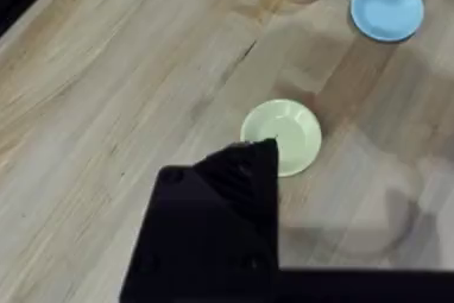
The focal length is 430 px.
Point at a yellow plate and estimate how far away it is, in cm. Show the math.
Pixel: (281, 121)
Edges: (257, 107), (313, 161)
Size in pixels = √((313 − 257)² + (161 − 107)²) = 78 px
True size ≈ 7.8 cm
Depth = focal length × true size ÷ size in pixels = 430 × 7.8 ÷ 78 = 43.0 cm
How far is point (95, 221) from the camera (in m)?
0.41
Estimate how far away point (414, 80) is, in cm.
45.5
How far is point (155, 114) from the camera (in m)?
0.45
